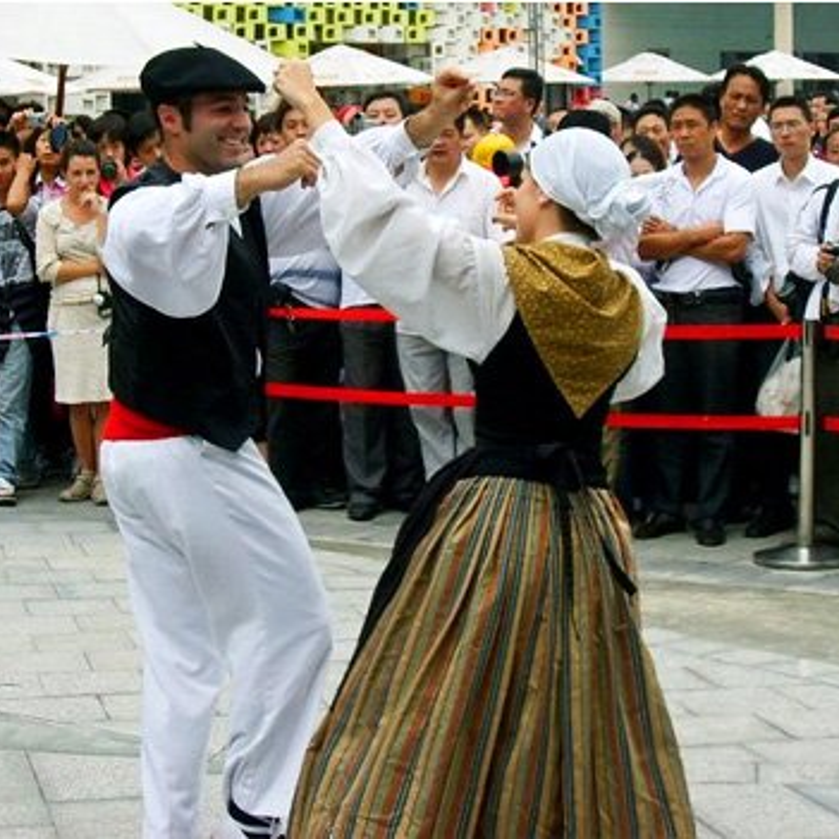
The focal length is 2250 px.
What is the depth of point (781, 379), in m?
9.695
